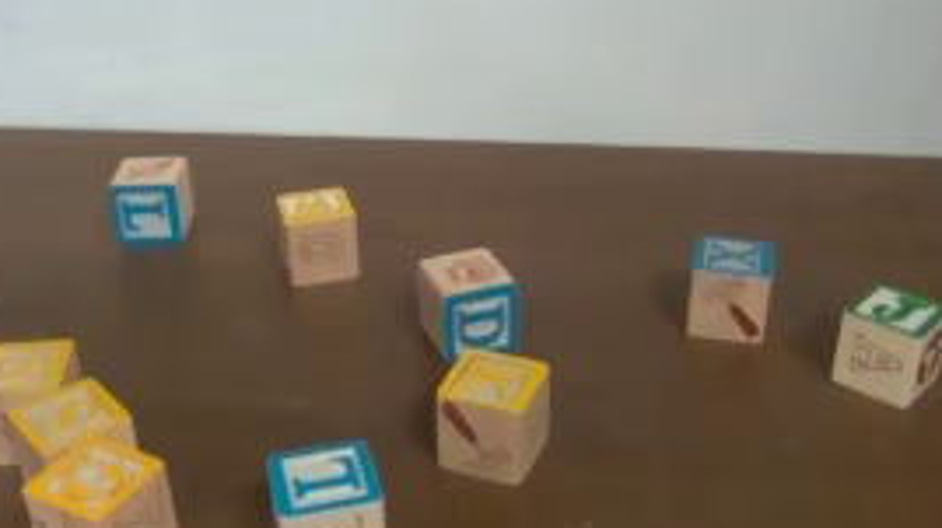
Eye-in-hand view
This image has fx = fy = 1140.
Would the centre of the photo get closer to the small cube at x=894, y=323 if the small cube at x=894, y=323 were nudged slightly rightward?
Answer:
no
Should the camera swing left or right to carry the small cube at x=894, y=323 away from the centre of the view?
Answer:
left
